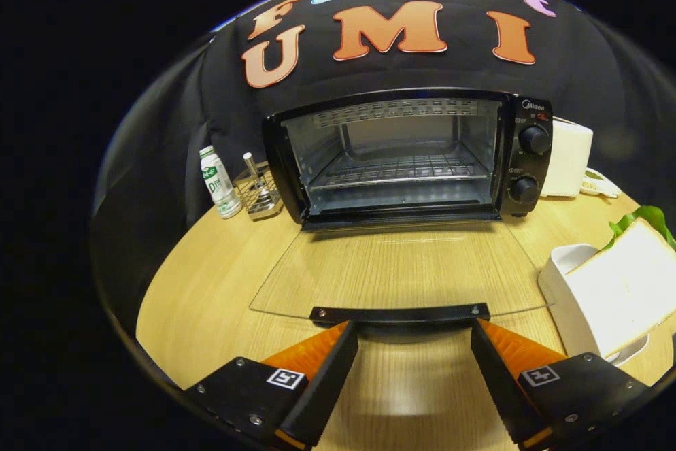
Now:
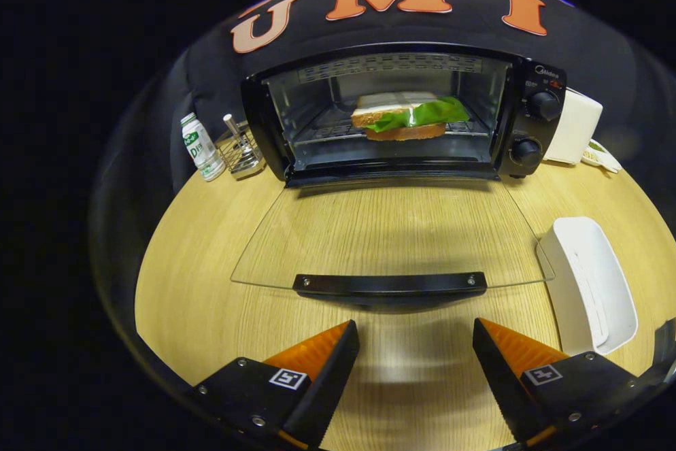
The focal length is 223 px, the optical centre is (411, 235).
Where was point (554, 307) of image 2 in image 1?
[561, 333]
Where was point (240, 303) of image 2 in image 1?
[252, 331]
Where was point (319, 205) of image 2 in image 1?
[333, 248]
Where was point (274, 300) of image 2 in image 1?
[286, 330]
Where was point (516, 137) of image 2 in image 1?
[513, 175]
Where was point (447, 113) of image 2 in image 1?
moved
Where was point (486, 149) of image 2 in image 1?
[487, 191]
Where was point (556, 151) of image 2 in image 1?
[554, 186]
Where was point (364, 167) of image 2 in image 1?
[375, 213]
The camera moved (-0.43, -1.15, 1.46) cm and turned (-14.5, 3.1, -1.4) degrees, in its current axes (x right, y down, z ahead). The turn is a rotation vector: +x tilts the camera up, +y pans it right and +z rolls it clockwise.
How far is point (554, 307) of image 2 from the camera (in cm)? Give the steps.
Match in image 1: (561, 333)
Lens distortion: too large to triangulate
Depth ~ 15.9 cm
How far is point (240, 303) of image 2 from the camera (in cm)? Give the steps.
Match in image 1: (252, 331)
Lens distortion: too large to triangulate
Depth ~ 16.3 cm
